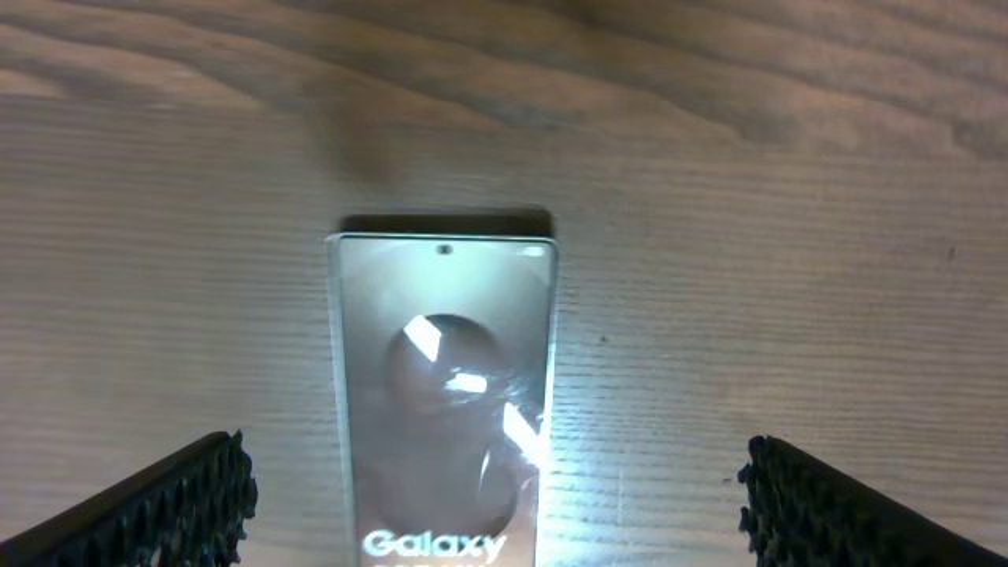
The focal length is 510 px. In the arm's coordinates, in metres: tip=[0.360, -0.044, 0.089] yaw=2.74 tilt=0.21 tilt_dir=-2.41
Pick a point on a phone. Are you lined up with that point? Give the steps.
Phone: pixel (438, 296)
Going straight down, the gripper lands at: (481, 308)
Offset right in the image ≈ -0.015 m
Offset up in the image ≈ 0.005 m
Image right, in the arm's axes = (cos(yaw), sin(yaw)) = (cos(2.74), sin(2.74)) = (-0.920, 0.391)
Image up, in the arm's axes = (-sin(yaw), cos(yaw)) = (-0.391, -0.920)
Move = offset right × image right + offset up × image up = -0.015 × (-0.920, 0.391) + 0.005 × (-0.391, -0.920) = (0.012, -0.010) m
New position = tip + move = (0.360, -0.044) + (0.012, -0.010) = (0.372, -0.054) m
Length of the move = √(0.012² + (-0.010)²) = 0.016 m
Lined up (within 0.02 m)? 0.016 < 0.02, so yes
